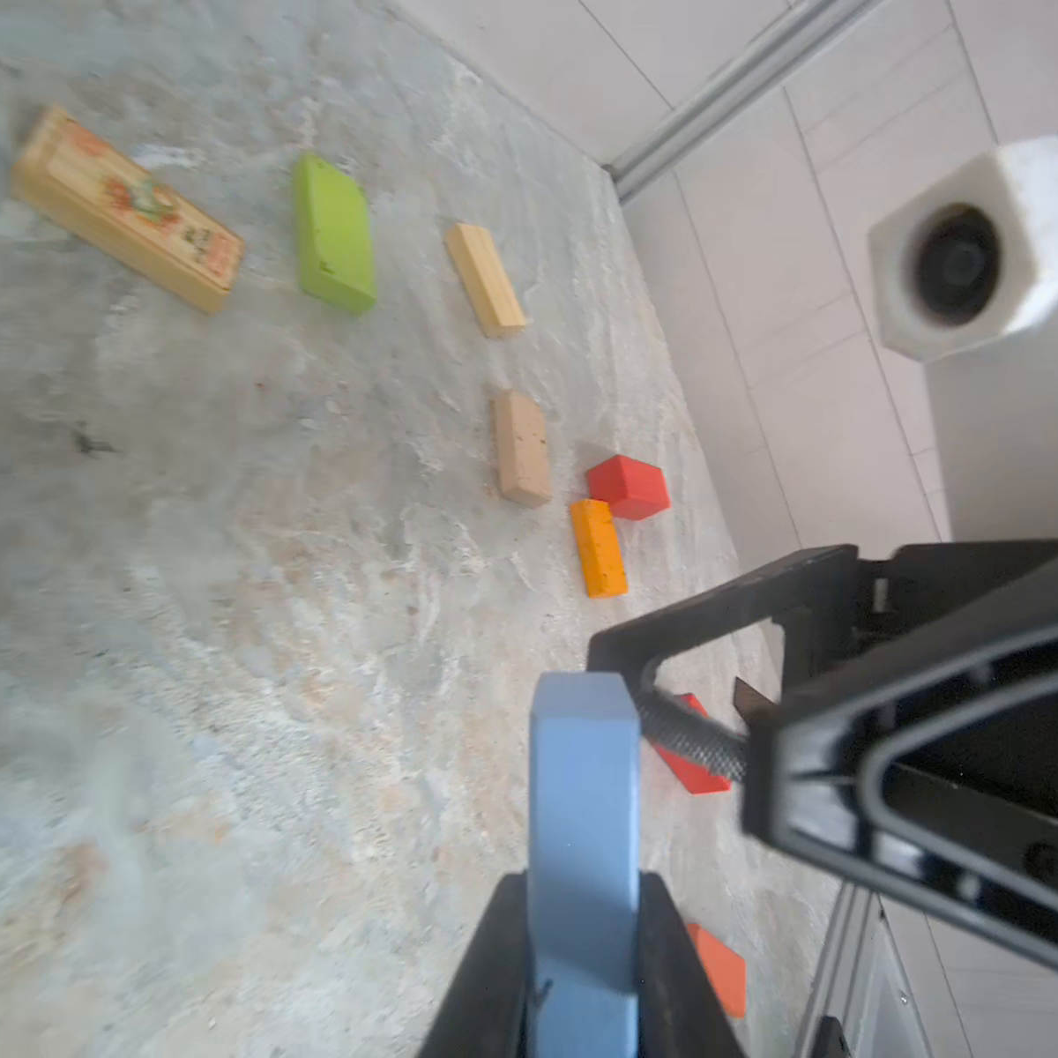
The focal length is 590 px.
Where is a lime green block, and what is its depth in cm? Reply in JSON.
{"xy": [335, 248], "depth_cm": 26.6}
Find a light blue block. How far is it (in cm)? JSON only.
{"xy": [570, 967], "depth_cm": 7.0}
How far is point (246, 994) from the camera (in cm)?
17.6
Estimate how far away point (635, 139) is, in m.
0.626
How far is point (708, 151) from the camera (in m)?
0.625
